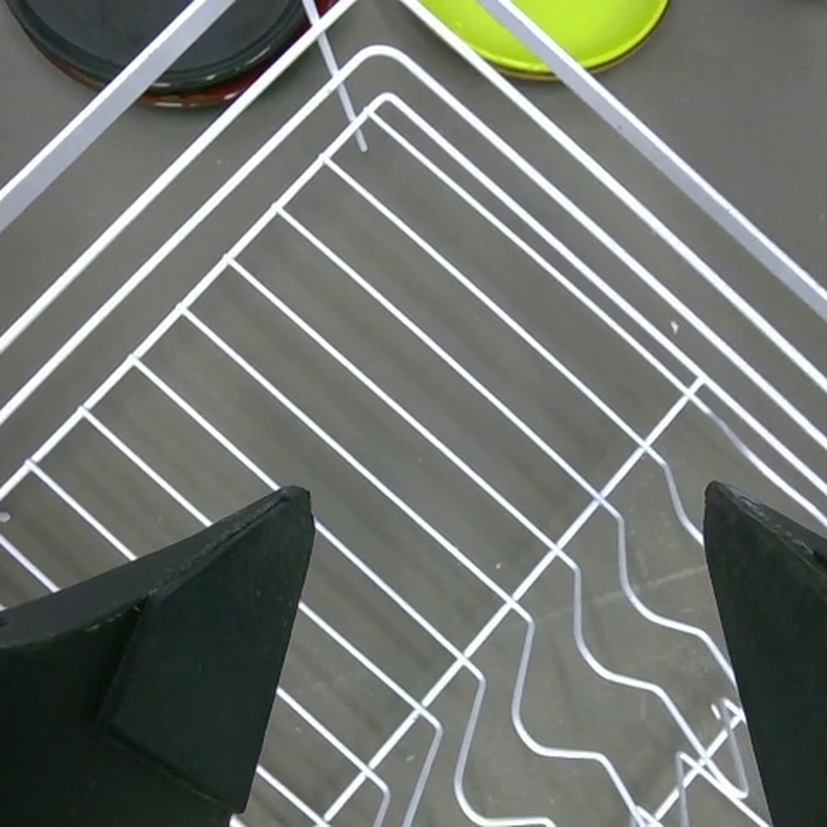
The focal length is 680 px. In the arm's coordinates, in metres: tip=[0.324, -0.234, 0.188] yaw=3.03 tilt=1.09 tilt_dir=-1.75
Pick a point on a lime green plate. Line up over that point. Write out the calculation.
Lime green plate: pixel (596, 33)
Where the gripper would land: (466, 534)
Gap right in the image ≈ 0.066 m
Gap up in the image ≈ 0.259 m
Image right, in the arm's axes = (cos(yaw), sin(yaw)) = (cos(3.03), sin(3.03)) = (-0.994, 0.111)
Image up, in the arm's axes = (-sin(yaw), cos(yaw)) = (-0.111, -0.994)
Move = gap right × image right + gap up × image up = 0.066 × (-0.994, 0.111) + 0.259 × (-0.111, -0.994) = (-0.094, -0.250) m
Goal = tip + move = (0.324, -0.234) + (-0.094, -0.250) = (0.230, -0.484) m
Length of the move = √((-0.094)² + (-0.250)²) = 0.267 m
Already lined up (within 0.02 m)? 0.267 ≥ 0.02, so no
